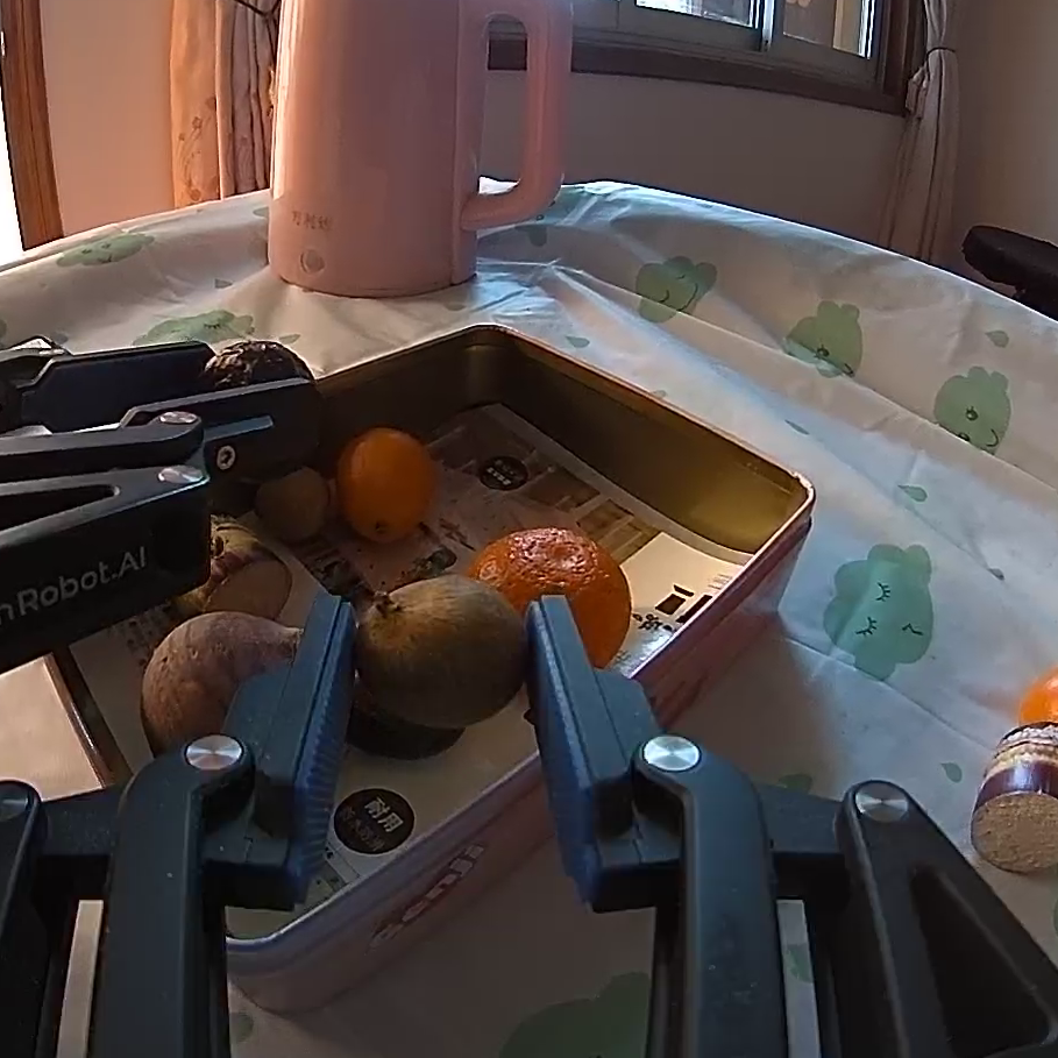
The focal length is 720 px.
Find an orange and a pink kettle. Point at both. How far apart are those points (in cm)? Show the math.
Orange: at (544, 561), depth ≈ 18.1 cm
Pink kettle: at (382, 45), depth ≈ 35.6 cm
Offset across the image ≈ 25.4 cm
Depth offset = 35.6 - 18.1 = 17.5 cm
Total distance = sqrt(offset across the image^2 + depth offset^2) = sqrt(25.4^2 + 17.5^2) = 30.8 cm
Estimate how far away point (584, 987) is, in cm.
11.4
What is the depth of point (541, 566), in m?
0.18
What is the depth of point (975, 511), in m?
0.25
